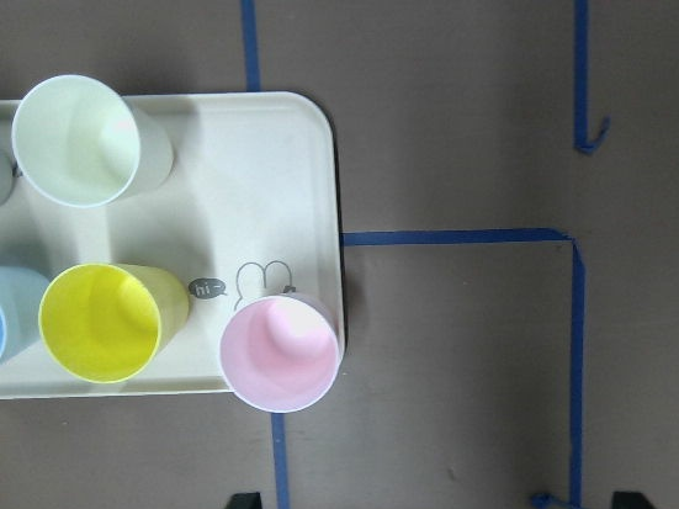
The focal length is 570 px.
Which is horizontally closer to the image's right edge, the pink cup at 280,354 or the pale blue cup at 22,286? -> the pink cup
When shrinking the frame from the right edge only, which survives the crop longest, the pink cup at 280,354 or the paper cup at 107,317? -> the paper cup
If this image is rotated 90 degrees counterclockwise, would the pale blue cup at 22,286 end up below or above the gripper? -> below
